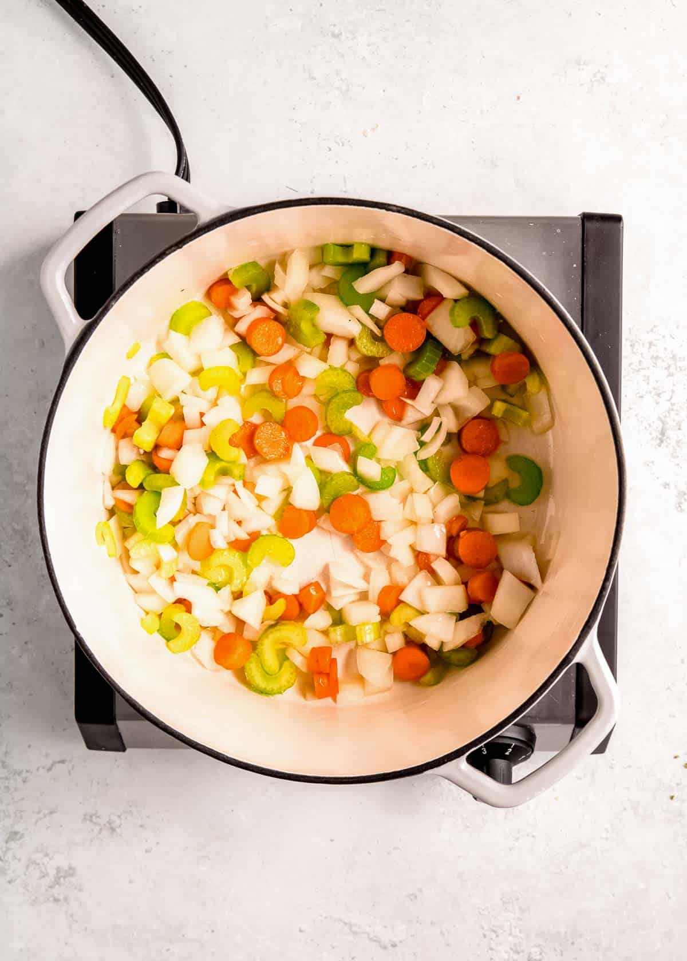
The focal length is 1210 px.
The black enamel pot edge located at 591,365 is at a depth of 22.0 inches.
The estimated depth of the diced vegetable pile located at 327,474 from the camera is 26.1 inches.
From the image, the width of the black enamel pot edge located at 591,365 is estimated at 10.7 inches.
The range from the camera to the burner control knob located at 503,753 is 24.2 inches.
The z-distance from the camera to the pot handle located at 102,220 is 22.0 inches.
